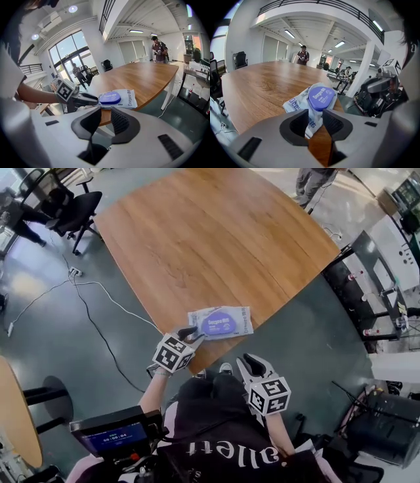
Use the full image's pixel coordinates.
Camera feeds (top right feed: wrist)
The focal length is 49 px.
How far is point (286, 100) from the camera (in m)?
0.14
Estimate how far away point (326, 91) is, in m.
0.18
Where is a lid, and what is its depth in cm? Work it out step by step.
Pixel: (321, 96)
Edge pixels: (309, 90), (330, 103)
Apparent span = sqrt((330 - 309)^2 + (103 - 90)^2) = 25 px
Real span: about 8.0 cm
Distance from the camera = focal length * real span / apparent span = 49 * 8.0 / 25 = 15.7 cm
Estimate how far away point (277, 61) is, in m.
0.67
